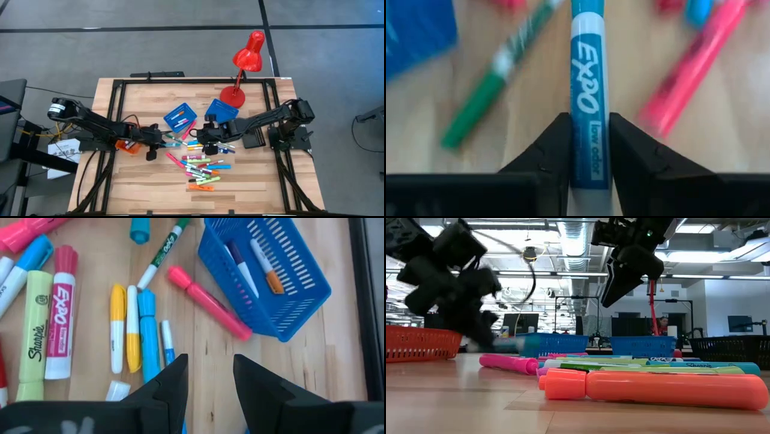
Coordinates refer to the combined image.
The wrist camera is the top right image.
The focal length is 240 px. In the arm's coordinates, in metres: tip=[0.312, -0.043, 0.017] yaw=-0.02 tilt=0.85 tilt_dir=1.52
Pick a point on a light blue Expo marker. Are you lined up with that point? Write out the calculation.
Light blue Expo marker: pixel (588, 81)
Where the gripper would land if it went straight down: (590, 125)
Error right in the picture ≈ -0.003 m
Error up in the picture ≈ 0.012 m
Picture right, in the arm's axes = (cos(yaw), sin(yaw)) = (cos(-0.02), sin(-0.02)) = (1.000, -0.020)
Picture up, in the arm's axes = (-sin(yaw), cos(yaw)) = (0.020, 1.000)
Move = error right × picture right + error up × picture up = -0.003 × (1.000, -0.020) + 0.012 × (0.020, 1.000) = (-0.003, 0.012) m
Goal = tip + move = (0.312, -0.043) + (-0.003, 0.012) = (0.309, -0.031) m
Length of the move = √((-0.003)² + 0.012²) = 0.012 m
Lined up (within 0.02 m)? 0.012 < 0.02, so yes
